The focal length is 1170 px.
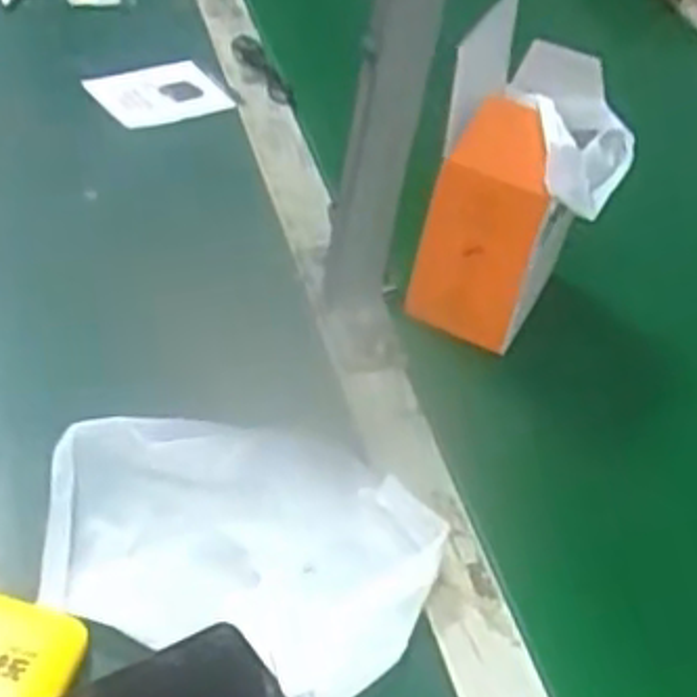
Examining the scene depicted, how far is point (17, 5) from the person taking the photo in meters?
0.853

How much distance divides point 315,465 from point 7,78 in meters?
0.428

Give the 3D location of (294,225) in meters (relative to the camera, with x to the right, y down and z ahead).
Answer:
(-0.034, -0.074, 0.712)

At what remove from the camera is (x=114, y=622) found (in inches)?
19.36

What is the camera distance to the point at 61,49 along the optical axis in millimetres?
828

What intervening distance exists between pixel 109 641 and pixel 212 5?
56.6cm

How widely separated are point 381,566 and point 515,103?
0.794ft

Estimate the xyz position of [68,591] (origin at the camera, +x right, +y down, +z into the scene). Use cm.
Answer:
(-12.1, 10.4, 49.2)

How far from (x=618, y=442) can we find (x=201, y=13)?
0.435m

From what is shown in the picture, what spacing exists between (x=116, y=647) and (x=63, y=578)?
0.037 metres

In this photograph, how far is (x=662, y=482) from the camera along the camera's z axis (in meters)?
0.798

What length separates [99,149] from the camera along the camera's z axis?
76.5 centimetres

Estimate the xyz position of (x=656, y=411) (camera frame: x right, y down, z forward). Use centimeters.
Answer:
(20.2, 4.2, 80.2)

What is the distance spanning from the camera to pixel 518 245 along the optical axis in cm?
62.1

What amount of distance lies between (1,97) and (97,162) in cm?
9.0

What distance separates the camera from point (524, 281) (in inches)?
24.90

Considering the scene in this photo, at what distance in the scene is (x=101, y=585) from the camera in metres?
0.496

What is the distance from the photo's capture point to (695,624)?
0.790 metres
